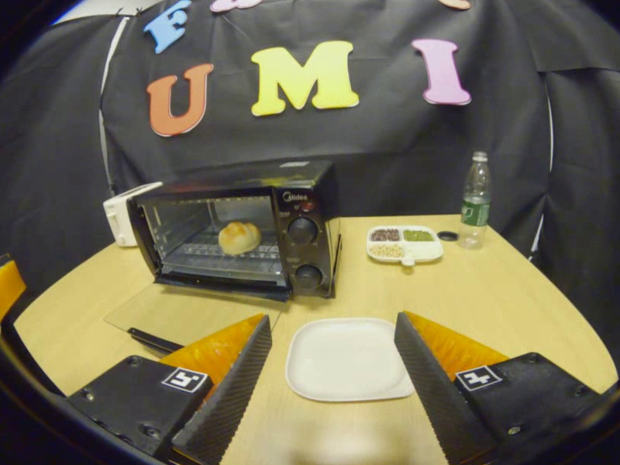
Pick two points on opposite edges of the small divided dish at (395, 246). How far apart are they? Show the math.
True size: about 15.9 cm
Edge pixels: (366, 246), (442, 246)
Size in the image = 442 - 366 = 76 px
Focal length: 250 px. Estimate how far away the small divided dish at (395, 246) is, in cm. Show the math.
Distance = focal length * true size / size in the image = 250 * 15.9 / 76 = 52.3 cm
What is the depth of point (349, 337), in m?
0.289
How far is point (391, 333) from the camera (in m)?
0.286
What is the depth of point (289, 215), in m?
0.307
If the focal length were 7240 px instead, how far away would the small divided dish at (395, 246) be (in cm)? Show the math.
Distance = focal length * true size / size in the image = 7240 * 15.9 / 76 = 1514.7 cm
